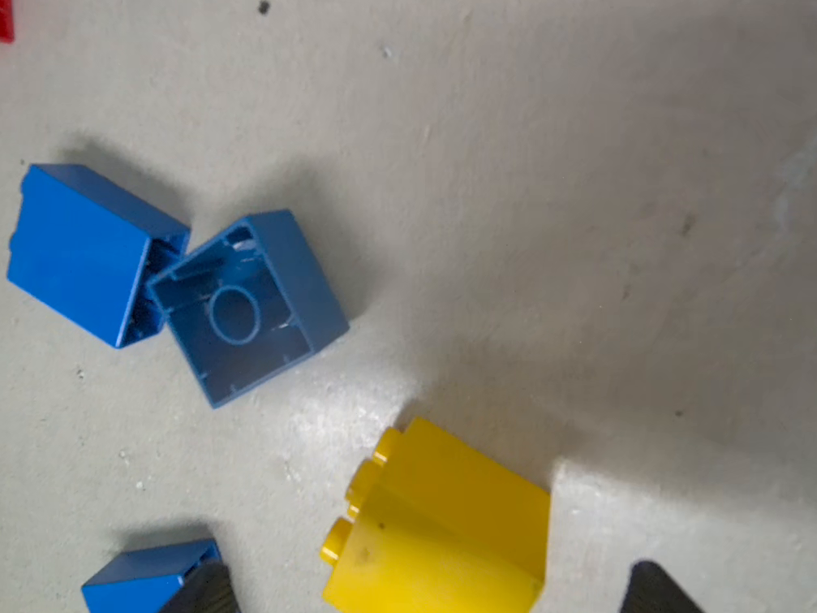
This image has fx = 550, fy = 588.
1. Laying a cloth over one half of the frame, right or left, which half leaves the blue brick at [246, 300] covered?
left
2. To set a block down between the blue brick at [246, 300] and the blue lego at [94, 239] in the image, which side of the blue lego at [94, 239] should it go on, left or right?
right
